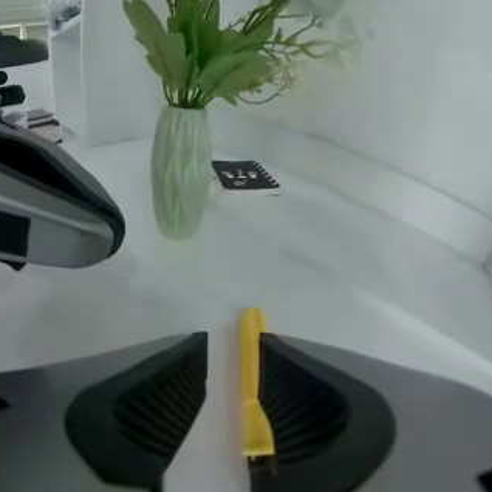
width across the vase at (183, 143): 49 mm.
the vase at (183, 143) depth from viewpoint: 172 mm.
